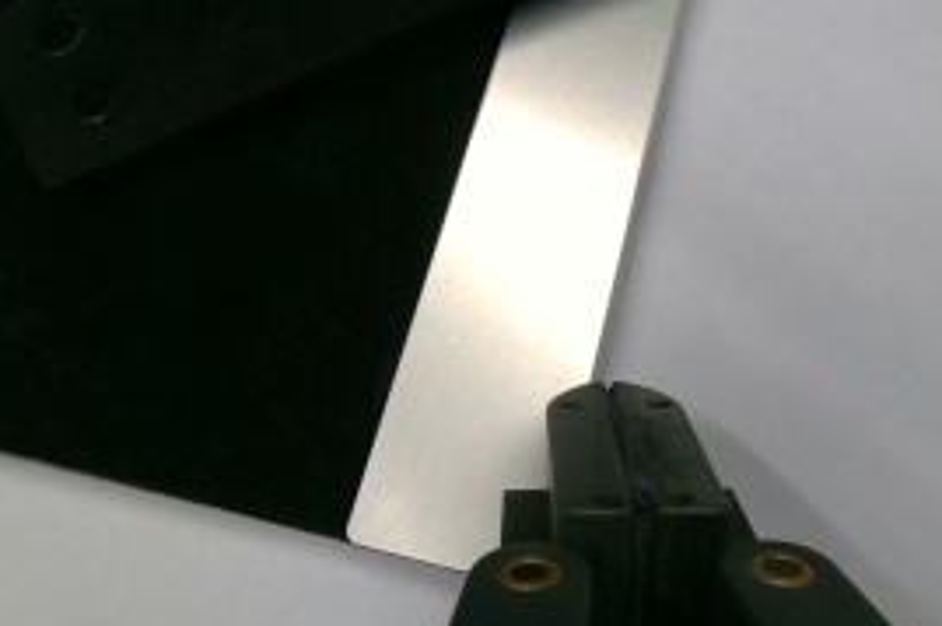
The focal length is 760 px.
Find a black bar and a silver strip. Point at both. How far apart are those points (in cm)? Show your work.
Black bar: pixel (236, 40), depth ≈ 13.7 cm
Silver strip: pixel (537, 271), depth ≈ 12.8 cm
Offset across the image ≈ 7.0 cm
Depth offset = 13.7 − 12.8 = 0.9 cm
Total distance = √(offset across the image² + depth offset²) = √(7.0² + 0.9²) = 7.1 cm
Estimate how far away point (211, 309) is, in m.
0.127
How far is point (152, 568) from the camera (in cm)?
11.6
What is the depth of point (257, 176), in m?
0.132
